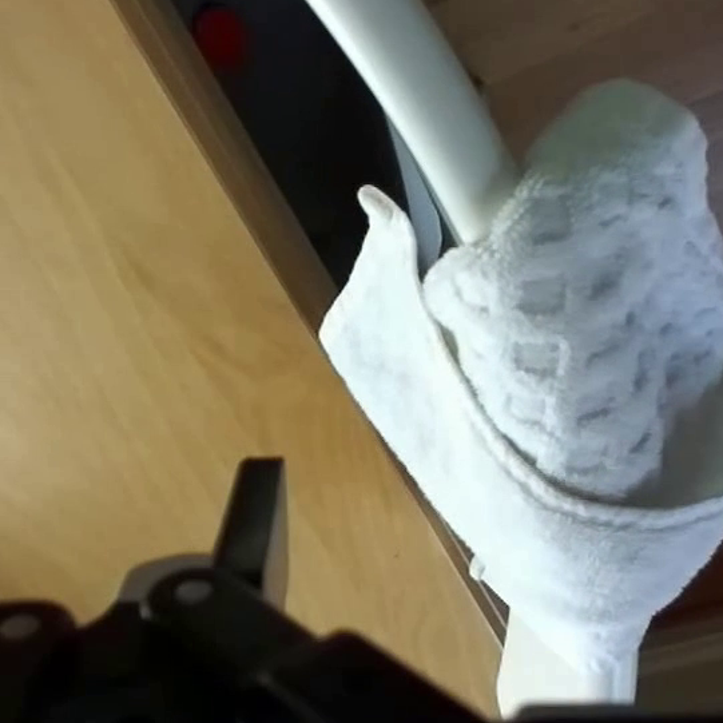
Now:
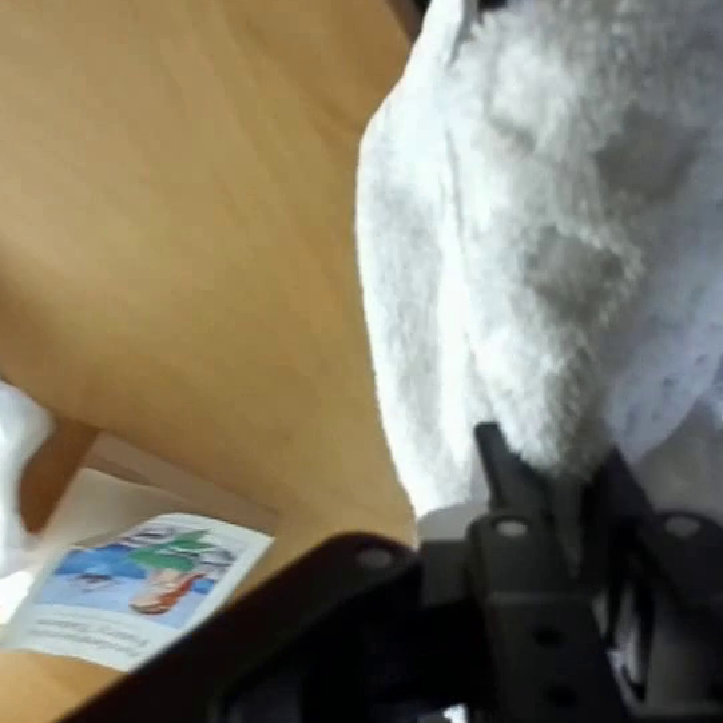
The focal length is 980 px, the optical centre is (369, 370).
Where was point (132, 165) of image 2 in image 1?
[20, 379]
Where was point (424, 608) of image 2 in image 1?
on the gripper
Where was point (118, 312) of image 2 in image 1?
[1, 507]
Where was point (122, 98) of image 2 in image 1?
[11, 321]
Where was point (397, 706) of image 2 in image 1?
on the gripper
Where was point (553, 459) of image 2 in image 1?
moved
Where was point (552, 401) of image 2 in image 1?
moved
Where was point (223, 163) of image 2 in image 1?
[108, 384]
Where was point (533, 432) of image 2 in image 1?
moved
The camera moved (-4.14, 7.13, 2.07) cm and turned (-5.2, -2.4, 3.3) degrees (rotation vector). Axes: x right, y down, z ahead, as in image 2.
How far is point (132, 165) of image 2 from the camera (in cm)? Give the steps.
Match in image 1: (20, 379)
Lens distortion: small
Corrected for the turn = (20, 379) rotated by (5.2, 2.4, -3.3) degrees = (63, 309)
Parallax in y = 309 - 165 = 144 px
Pixels from centre = 309 - 370 = -61 px
Depth = (focal length · move down - pixels from centre · move ahead) / parallax = (980 · 7.13 - (-61) · 2.07) / 144 = (6987.4 - (-126.27)) / 144 = 7113.67 / 144 = 49.4 cm
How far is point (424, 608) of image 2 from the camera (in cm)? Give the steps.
Match in image 1: it moves with the camera, so can't triangulate
Estimated depth ≈ 12.0 cm
